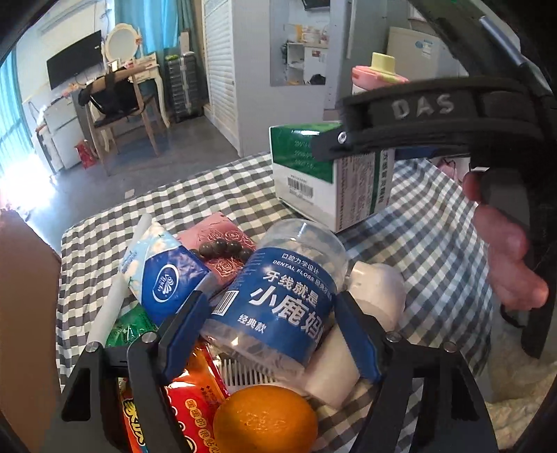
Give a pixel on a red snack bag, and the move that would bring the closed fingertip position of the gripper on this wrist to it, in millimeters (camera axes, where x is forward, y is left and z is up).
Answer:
(187,411), offset (-35, 52, -75)

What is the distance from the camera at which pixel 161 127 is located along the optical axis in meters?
1.698

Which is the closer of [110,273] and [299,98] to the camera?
[110,273]

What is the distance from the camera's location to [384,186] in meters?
0.157

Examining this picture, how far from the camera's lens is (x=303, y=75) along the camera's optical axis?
976 millimetres

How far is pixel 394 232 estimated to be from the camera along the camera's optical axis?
0.629ft

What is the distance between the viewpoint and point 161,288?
0.395ft

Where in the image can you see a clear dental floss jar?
(279, 299)

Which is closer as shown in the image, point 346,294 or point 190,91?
point 346,294

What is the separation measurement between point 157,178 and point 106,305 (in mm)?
1261

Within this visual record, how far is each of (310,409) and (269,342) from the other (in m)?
0.046

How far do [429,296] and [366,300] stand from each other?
89mm

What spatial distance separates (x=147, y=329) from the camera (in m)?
0.112

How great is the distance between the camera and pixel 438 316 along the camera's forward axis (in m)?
0.128

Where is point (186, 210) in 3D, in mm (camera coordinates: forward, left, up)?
(215, 89, 29)

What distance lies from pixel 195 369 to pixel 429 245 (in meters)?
0.239

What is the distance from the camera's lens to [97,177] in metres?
1.257

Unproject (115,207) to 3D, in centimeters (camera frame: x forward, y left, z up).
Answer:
(20.5, 18.4, 3.7)

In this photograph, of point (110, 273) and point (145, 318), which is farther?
point (110, 273)

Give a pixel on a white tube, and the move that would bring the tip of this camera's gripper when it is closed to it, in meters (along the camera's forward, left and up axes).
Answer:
(115, 289), offset (0.007, 0.126, -0.006)

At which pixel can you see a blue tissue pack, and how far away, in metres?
(163, 275), 0.124 metres
